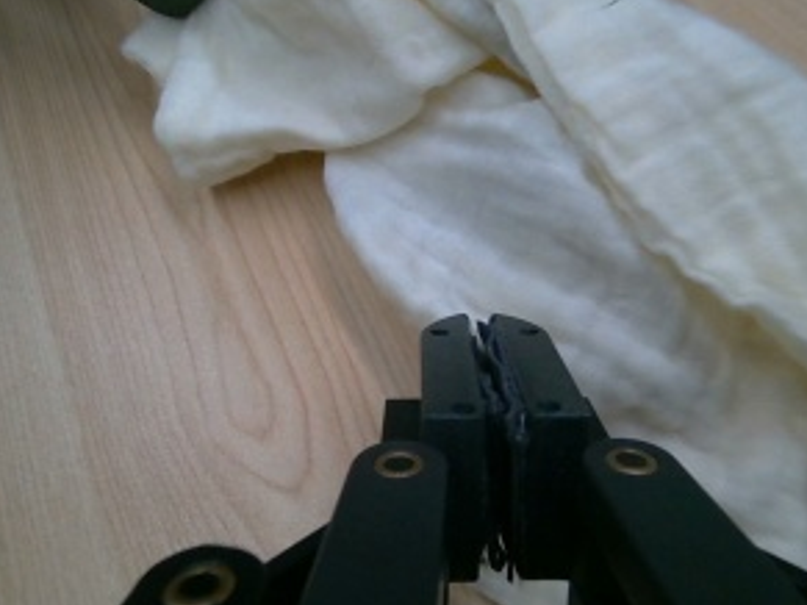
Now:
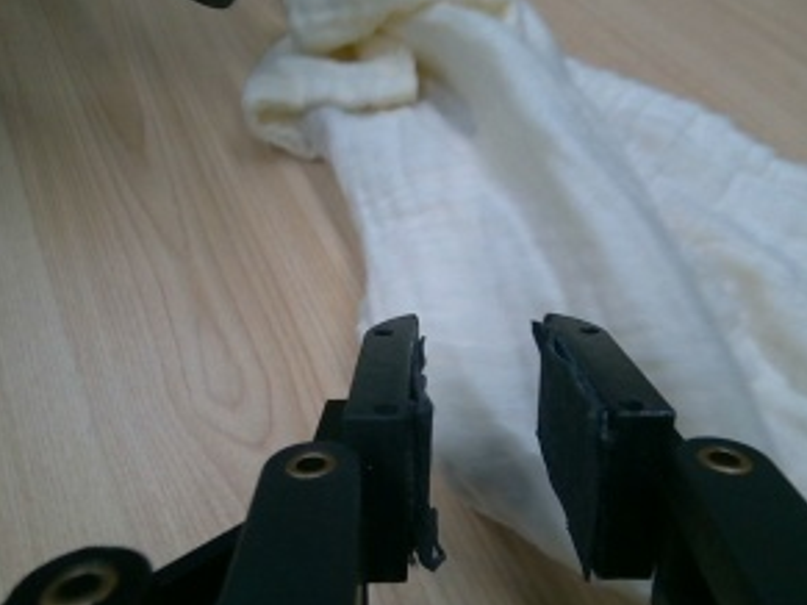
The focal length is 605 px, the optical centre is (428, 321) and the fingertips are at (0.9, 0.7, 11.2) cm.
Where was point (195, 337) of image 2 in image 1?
[214, 342]
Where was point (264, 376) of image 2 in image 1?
[300, 397]
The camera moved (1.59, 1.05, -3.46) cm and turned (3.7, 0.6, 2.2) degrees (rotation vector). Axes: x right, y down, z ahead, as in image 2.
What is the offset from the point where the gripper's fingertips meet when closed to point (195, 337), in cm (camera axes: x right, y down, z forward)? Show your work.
Same point in image 1: (214, 342)
Lens distortion: small
Without the rotation = (214, 342) rotated by (-3.7, -0.6, -2.2) degrees = (208, 390)
Parallax in y = 390 - 337 = 53 px
Pixels from centre = 390 - 321 = 69 px
Depth = (focal length * move down - pixels from centre * move ahead) / parallax = (605 * 1.05 - 69 * (-3.46)) / 53 = (635.25 - (-238.74)) / 53 = 873.99 / 53 = 16.5 cm
Right of the camera = (x - centre x) * depth / focal length = (195 - 428) * 16.5 / 605 = -6.4 cm
Down from the camera = (y - centre y) * depth / focal length = (337 - 321) * 16.5 / 605 = 0.4 cm
Offset = (right, down, depth) - fingertips = (-6.4, 0.4, 16.5) - (0.9, 0.7, 11.2) = (-7.3, -0.3, 5.3) cm
Is that point where the fingertips would close? no
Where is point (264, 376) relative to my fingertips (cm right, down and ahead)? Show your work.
Same point in image 1: (300, 397)
Lens distortion: small
Without the rotation = (300, 397) rotated by (-3.7, -0.6, -2.2) degrees = (296, 442)
Parallax in y = 442 - 376 = 66 px
Pixels from centre = 442 - 321 = 121 px
Depth = (focal length * move down - pixels from centre * move ahead) / parallax = (605 * 1.05 - 121 * (-3.46)) / 66 = (635.25 - (-418.66)) / 66 = 1053.91 / 66 = 16.0 cm
Right of the camera = (x - centre x) * depth / focal length = (264 - 428) * 16.0 / 605 = -4.3 cm
Down from the camera = (y - centre y) * depth / focal length = (376 - 321) * 16.0 / 605 = 1.5 cm
Offset = (right, down, depth) - fingertips = (-4.3, 1.5, 16.0) - (0.9, 0.7, 11.2) = (-5.2, 0.8, 4.8) cm
Is that point where the fingertips would close? no
